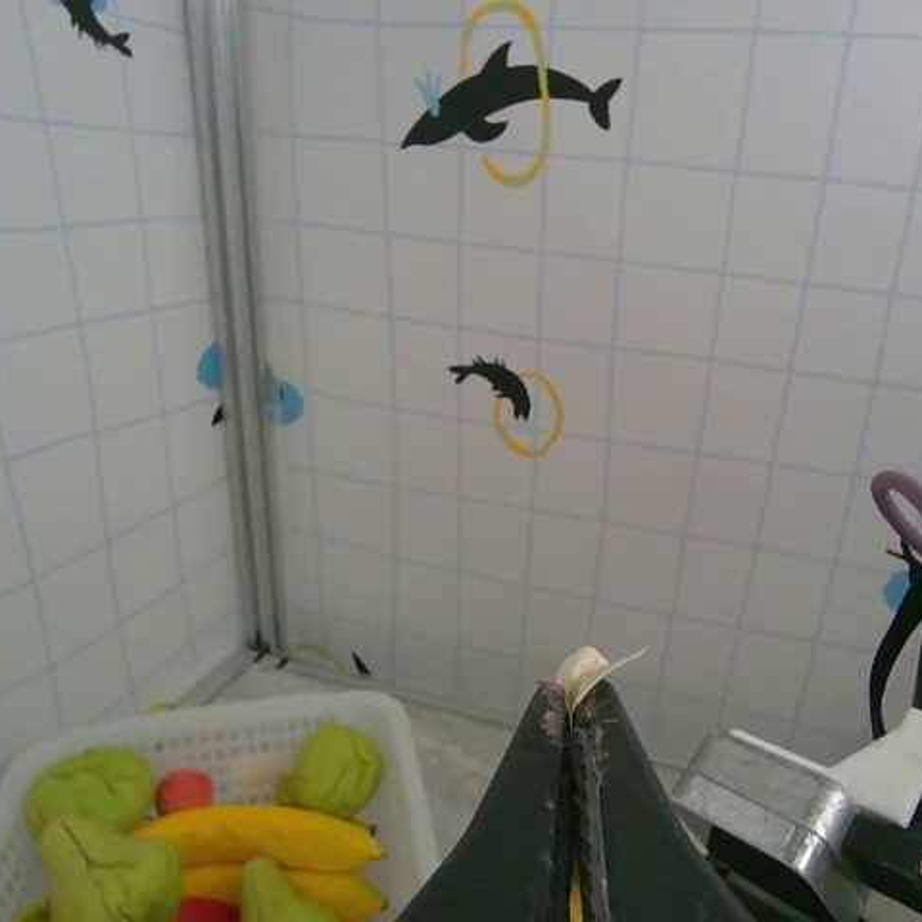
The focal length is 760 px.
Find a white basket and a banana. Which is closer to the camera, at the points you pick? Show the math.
White basket: pixel (246, 740), depth: about 57.1 cm
Banana: pixel (229, 834), depth: about 50.7 cm
Comparison: 50.7 < 57.1
Closer: banana
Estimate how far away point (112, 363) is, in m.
0.61
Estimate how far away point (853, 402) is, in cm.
61.5
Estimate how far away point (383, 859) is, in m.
0.51
